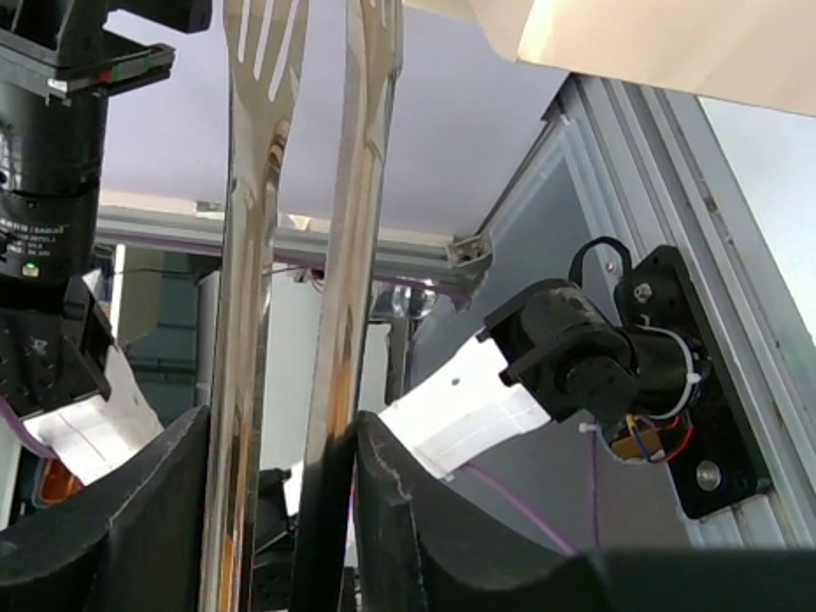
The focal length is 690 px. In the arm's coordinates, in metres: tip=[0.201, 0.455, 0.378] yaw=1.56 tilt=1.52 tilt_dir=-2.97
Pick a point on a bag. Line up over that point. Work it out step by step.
Bag: pixel (736, 6)
Where the gripper would land: right of the picture
Error right in the picture ≈ 0.065 m (measured in the arm's xy plane; from this camera angle, the point appears left of the landing spot)
Error up in the picture ≈ 0.087 m
Picture right, in the arm's axes = (cos(yaw), sin(yaw)) = (cos(1.56), sin(1.56)) = (0.011, 1.000)
Picture up, in the arm's axes = (-sin(yaw), cos(yaw)) = (-1.000, 0.011)
Move = error right * picture right + error up * picture up = 0.065 * (0.011, 1.000) + 0.087 * (-1.000, 0.011) = (-0.086, 0.066) m
Goal = tip + move = (0.201, 0.455) + (-0.086, 0.066) = (0.115, 0.521) m
Distance to move = sqrt((-0.086)^2 + 0.066^2) = 0.108 m
Lined up to begin with (within 0.02 m)? 0.108 >= 0.02, so no
